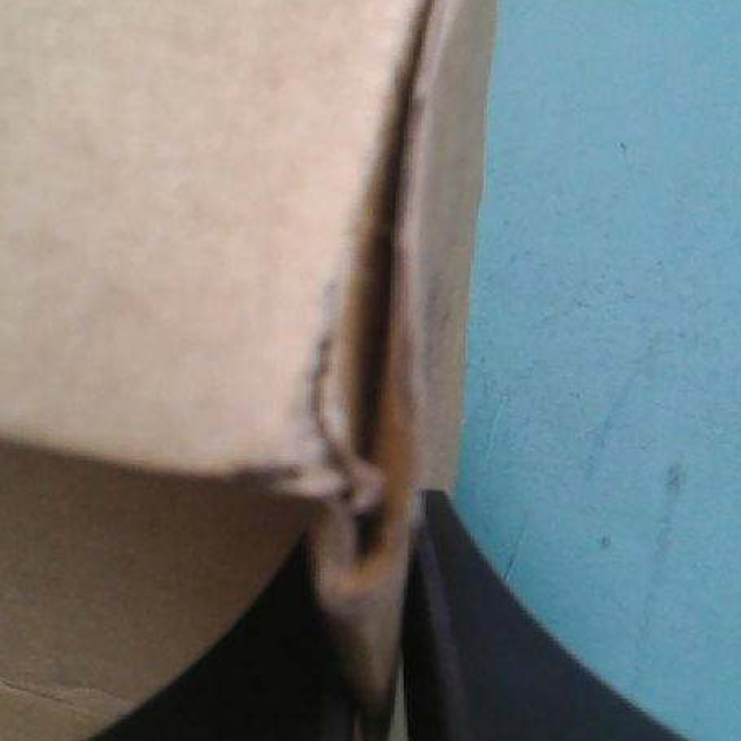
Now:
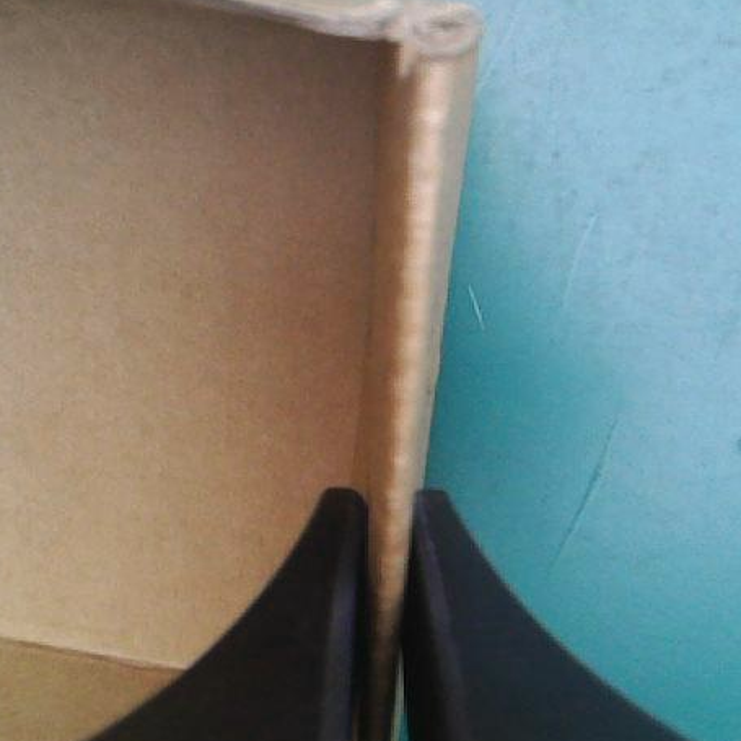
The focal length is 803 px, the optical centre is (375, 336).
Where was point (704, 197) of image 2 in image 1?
[571, 388]
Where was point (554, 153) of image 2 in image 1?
[483, 359]
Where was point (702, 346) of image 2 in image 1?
[575, 477]
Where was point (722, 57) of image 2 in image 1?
[576, 312]
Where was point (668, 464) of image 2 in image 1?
[558, 556]
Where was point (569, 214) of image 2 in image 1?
[492, 394]
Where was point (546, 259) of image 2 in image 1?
[479, 420]
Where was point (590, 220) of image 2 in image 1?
[504, 398]
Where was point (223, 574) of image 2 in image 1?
hidden
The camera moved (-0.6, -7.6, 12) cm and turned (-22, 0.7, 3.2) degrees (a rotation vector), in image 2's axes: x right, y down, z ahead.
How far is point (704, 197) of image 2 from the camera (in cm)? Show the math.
Same point in image 1: (571, 388)
Lens distortion: small
Without the rotation = (571, 388) rotated by (22, -0.7, -3.2) degrees = (564, 59)
Parallax in x = 564 - 704 = -140 px
Pixels from centre = 564 - 375 = 189 px
Depth = (focal length · move right - pixels from centre · move ahead) / parallax = (803 · (-0.6) - 189 · 12) / (-140) = (-481.8 - 2268) / (-140) = -2749.8 / (-140) = 19.6 cm
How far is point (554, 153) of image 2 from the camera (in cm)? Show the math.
Same point in image 1: (483, 359)
Lens distortion: small
Without the rotation = (483, 359) rotated by (22, -0.7, -3.2) degrees = (472, 32)
Parallax in y = 32 - 153 = -121 px
Pixels from centre = 32 - 336 = -304 px
Depth = (focal length · move down - pixels from centre · move ahead) / parallax = (803 · (-7.6) - (-304) · 12) / (-121) = (-6102.8 - (-3648)) / (-121) = -2454.8 / (-121) = 20.3 cm
